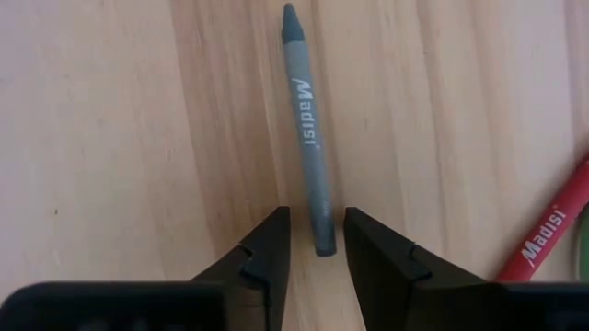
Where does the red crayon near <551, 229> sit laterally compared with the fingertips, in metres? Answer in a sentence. Centering the tool tip on the red crayon near <551, 229> calls for a sideways translation of 0.088 m to the right.
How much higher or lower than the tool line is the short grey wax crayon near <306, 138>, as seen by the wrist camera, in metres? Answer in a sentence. The up/down offset of the short grey wax crayon near <306, 138> from the tool axis, in the gripper's frame, is 0.029 m up.
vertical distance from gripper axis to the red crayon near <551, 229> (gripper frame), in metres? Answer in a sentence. In the end effector's frame, the red crayon near <551, 229>'s up/down displacement from the approach line is 0.005 m down.
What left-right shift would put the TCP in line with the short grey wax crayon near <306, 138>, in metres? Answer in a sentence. I need to move sideways to line up with the short grey wax crayon near <306, 138>, and the move is 0.006 m to the left.
